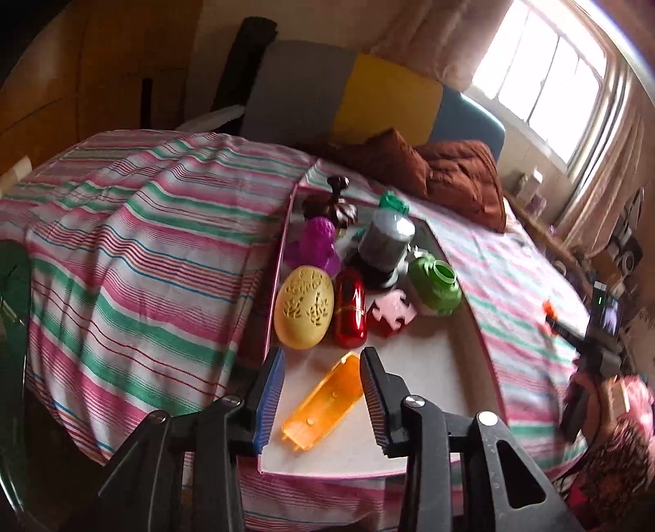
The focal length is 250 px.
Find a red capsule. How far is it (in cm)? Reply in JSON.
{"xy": [350, 307], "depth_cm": 18.9}
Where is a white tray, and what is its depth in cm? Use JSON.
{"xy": [430, 368], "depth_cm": 19.5}
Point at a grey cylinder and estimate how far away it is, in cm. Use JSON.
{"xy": [387, 246], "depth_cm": 21.5}
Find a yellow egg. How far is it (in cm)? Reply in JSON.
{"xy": [305, 311], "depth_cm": 16.9}
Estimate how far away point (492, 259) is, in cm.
41.0
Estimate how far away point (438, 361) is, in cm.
20.2
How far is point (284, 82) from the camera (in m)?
0.748
